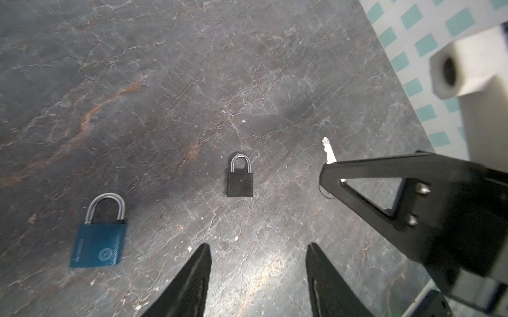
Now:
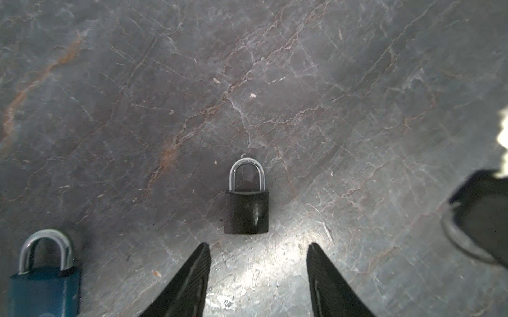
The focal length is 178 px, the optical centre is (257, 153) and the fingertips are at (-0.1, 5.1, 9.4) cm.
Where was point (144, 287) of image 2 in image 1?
[171, 236]
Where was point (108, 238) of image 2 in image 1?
[148, 202]
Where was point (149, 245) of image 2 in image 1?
[176, 208]
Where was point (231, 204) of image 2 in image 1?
[232, 179]
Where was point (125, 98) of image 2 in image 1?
[168, 115]
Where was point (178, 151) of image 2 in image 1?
[199, 149]
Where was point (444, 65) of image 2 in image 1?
[338, 115]
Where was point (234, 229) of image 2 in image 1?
[234, 193]
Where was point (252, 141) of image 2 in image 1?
[243, 146]
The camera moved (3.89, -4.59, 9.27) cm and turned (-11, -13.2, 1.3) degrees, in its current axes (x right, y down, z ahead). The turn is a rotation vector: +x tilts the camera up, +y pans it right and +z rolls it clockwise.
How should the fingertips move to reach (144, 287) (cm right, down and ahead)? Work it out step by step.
Match in image 1: (171, 236)
Lens distortion: small
Without the rotation = (171, 236) rotated by (11, 13.2, -1.3) degrees = (222, 194)
Shift in y = 194 - 287 = -93 px
Pixels from centre = 194 - 153 = 41 px
Depth = (focal length * move down - pixels from centre * move ahead) / shift = (178 * (-4.59) - 41 * 9.27) / (-93) = (-817.02 - 380.07) / (-93) = -1197.09 / (-93) = 12.9 cm
Right of the camera: about -8.2 cm
Down from the camera: about 9.2 cm
Offset = (right, down, depth) - fingertips = (-8.2, 9.2, 12.9) - (-0.1, 5.1, 9.4) = (-8.1, 4.1, 3.5) cm
Would the fingertips close on that exact spot? no
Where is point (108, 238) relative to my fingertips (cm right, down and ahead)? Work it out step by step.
Match in image 1: (148, 202)
Lens distortion: small
Without the rotation = (148, 202) rotated by (11, 13.2, -1.3) degrees = (201, 165)
Shift in x = 201 - 108 = 93 px
Pixels from centre = 201 - 257 = -56 px
Depth = (focal length * move right - pixels from centre * move ahead) / shift = (178 * 3.89 - (-56) * 9.27) / 93 = (692.42 - (-519.12)) / 93 = 1211.54 / 93 = 13.0 cm
Right of the camera: about -11.0 cm
Down from the camera: about 5.9 cm
Offset = (right, down, depth) - fingertips = (-11.0, 5.9, 13.0) - (-0.1, 5.1, 9.4) = (-10.9, 0.8, 3.6) cm
Would the fingertips close on that exact spot? no
